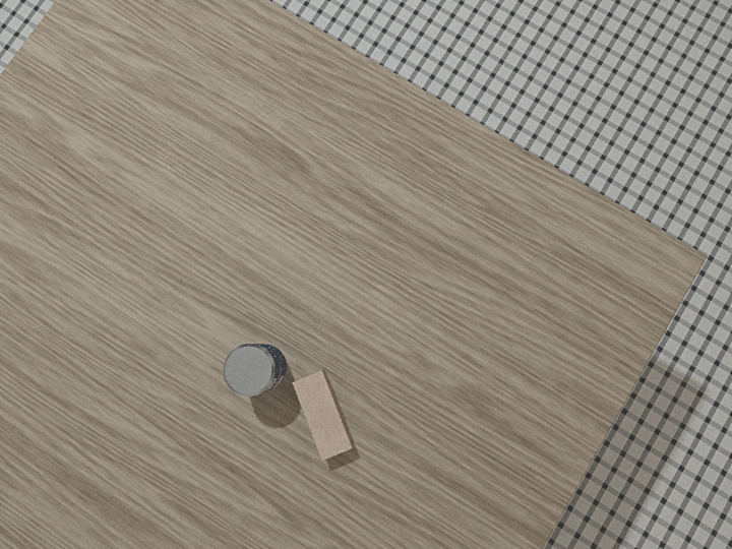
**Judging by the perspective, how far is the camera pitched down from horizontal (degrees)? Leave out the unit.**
82

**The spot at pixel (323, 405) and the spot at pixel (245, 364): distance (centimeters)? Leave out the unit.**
14

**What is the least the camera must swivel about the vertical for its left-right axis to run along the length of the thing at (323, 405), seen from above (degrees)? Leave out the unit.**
68

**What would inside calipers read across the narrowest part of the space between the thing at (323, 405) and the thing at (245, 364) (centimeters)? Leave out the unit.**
2

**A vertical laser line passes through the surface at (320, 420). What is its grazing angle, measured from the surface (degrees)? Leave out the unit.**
90

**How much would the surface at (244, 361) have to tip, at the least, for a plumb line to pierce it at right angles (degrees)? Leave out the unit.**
0

